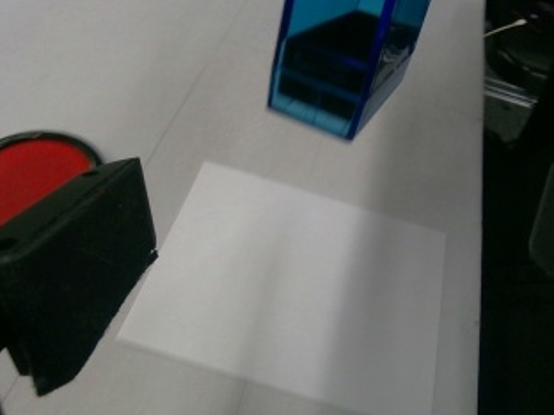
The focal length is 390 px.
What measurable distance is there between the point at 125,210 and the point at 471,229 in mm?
204

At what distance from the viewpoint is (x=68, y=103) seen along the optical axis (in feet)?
0.807

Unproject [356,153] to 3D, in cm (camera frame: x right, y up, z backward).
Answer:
(5.1, 3.5, -24.3)

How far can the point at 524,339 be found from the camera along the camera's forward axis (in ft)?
0.628

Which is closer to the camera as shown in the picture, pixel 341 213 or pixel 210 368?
pixel 210 368

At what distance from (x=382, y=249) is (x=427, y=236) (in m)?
0.029

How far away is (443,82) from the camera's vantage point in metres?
0.283

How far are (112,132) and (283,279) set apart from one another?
5.29 inches

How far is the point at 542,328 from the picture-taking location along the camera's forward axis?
19.2cm

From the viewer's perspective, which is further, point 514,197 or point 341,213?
point 514,197

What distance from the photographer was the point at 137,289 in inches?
7.58

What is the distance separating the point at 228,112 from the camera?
9.91 inches

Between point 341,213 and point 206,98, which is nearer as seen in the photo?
point 341,213

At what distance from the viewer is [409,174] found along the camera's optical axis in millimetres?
238

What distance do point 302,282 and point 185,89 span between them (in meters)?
0.149

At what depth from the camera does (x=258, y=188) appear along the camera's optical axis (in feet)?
0.738

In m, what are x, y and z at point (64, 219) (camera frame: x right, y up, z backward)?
(-0.034, -0.002, -0.066)
